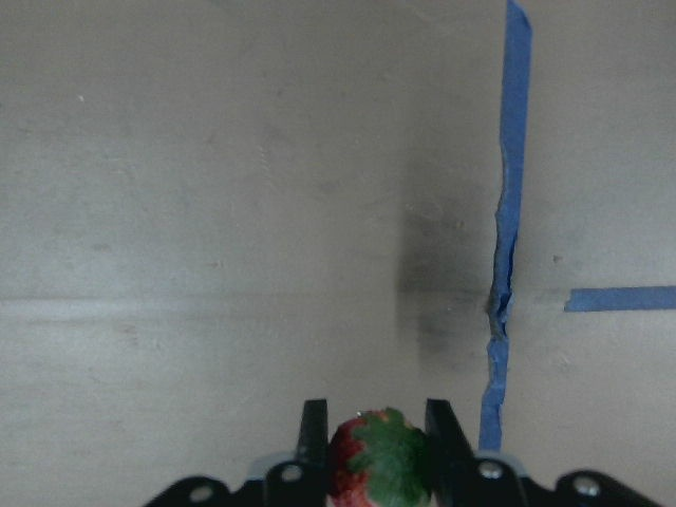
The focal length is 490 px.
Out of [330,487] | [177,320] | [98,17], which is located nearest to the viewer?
[330,487]

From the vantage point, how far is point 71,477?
0.716ft

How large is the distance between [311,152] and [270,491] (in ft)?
0.390

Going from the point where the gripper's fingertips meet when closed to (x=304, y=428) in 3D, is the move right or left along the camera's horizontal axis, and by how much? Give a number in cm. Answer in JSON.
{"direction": "left", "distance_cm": 2.2}

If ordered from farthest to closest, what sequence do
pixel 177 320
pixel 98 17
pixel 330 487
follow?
pixel 177 320
pixel 98 17
pixel 330 487

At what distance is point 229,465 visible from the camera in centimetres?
21.9

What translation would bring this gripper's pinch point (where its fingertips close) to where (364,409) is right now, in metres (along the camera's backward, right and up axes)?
(-0.053, -0.001, -0.009)

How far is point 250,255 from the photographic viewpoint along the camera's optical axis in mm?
194

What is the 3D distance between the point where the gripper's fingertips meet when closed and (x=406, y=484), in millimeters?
32

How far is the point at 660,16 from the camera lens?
174 mm

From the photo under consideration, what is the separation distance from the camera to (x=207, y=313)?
200 mm

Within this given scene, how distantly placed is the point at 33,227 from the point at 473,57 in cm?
17.7

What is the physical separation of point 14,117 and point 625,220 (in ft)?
0.773

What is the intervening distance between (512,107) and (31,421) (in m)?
0.236

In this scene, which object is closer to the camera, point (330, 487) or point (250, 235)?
point (330, 487)

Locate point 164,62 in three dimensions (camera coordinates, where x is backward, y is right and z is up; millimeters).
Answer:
(-174, -62, 68)

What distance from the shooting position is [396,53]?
0.176m

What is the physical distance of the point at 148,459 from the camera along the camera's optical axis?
0.217 m

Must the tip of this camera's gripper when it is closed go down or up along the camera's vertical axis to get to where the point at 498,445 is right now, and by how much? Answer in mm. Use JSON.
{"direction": "down", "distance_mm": 28}

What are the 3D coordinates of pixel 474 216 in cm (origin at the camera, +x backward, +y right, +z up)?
(-19.2, 5.3, 1.5)

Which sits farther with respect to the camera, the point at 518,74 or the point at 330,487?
the point at 518,74

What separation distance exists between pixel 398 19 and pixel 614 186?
104 millimetres

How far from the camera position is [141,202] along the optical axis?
187mm

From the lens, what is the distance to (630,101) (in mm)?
182

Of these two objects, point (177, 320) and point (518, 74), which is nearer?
point (518, 74)

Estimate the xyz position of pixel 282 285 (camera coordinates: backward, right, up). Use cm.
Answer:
(-19.8, -2.3, -1.2)

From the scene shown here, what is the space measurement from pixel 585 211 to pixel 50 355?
0.225 m
